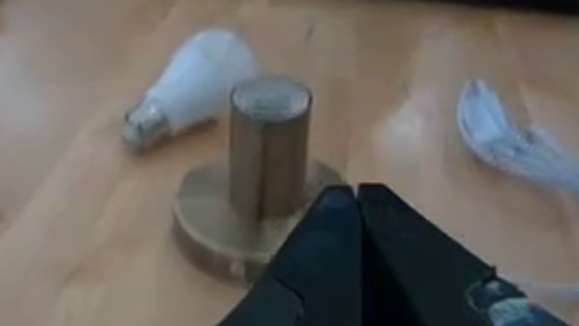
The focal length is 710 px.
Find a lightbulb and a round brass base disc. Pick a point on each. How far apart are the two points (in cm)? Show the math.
Lightbulb: pixel (212, 64), depth ≈ 45.7 cm
Round brass base disc: pixel (231, 242), depth ≈ 35.0 cm
Offset across the image ≈ 9.6 cm
Depth offset = 45.7 - 35.0 = 10.7 cm
Straight-line distance = √(offset across the image² + depth offset²) = √(9.6² + 10.7²) = 14.4 cm
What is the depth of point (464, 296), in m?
0.070
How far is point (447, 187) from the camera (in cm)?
43.1
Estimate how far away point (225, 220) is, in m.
0.363
